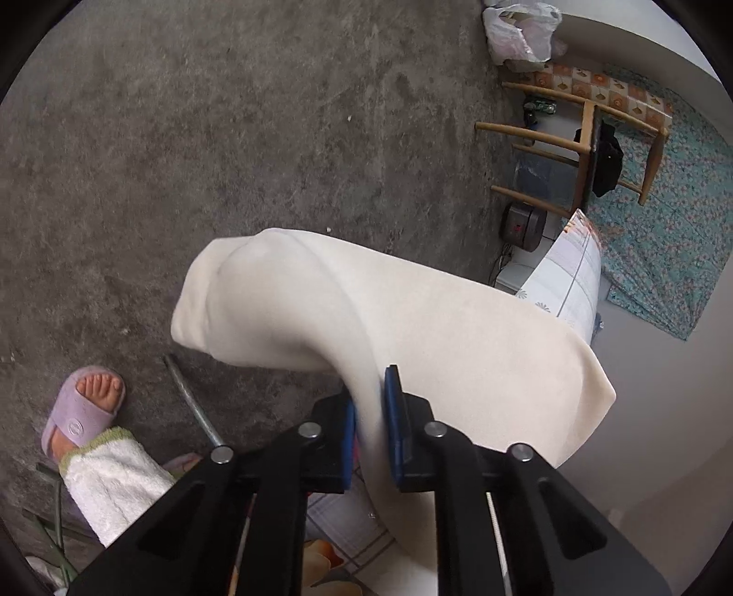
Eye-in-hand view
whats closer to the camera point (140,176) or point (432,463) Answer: Point (432,463) is closer to the camera.
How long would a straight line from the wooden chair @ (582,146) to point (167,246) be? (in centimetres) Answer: It's about 103 cm.
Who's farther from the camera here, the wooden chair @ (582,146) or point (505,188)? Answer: Point (505,188) is deeper.
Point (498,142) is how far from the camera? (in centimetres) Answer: Estimated at 88 cm.
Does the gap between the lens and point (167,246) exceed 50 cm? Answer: Nope.
